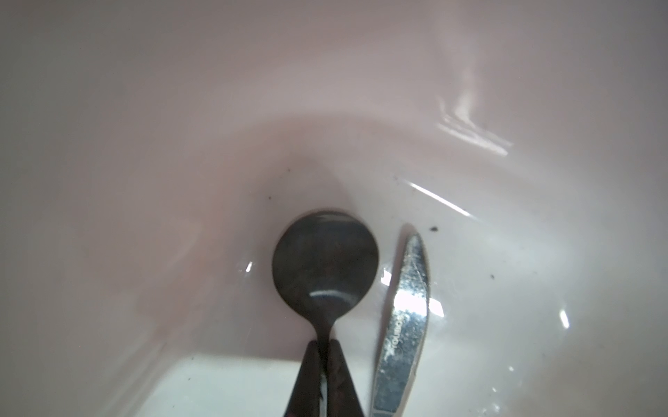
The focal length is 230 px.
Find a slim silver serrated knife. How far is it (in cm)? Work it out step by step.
Position in the image: (407, 326)
Edge pixels: (388, 323), (425, 332)
Apparent size = √((425 − 388)² + (332 − 323)²) = 38 px
Real size ≈ 1.5 cm
Depth = focal length × real size ÷ apparent size = 230 × 1.5 ÷ 38 = 9.1 cm
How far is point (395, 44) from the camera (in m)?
0.063
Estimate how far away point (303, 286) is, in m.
0.082
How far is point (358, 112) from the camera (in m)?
0.067
